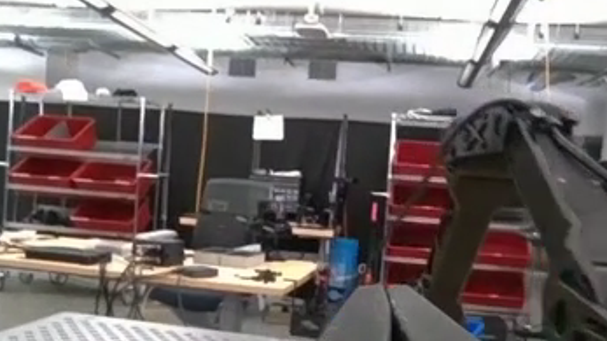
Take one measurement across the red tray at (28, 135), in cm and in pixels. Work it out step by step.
Real size ≈ 65.6 cm
Opposite edges: (16, 132), (95, 132)
Size in the image = 95 - 16 = 79 px
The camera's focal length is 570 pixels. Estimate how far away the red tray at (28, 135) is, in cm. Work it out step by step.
Distance = focal length * real size / size in the image = 570 * 65.6 / 79 = 473.3 cm
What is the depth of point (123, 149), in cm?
465.9
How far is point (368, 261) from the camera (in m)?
4.528
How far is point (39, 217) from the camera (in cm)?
454.8
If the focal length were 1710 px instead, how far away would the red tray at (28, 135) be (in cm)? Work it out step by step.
Distance = focal length * real size / size in the image = 1710 * 65.6 / 79 = 1419.9 cm
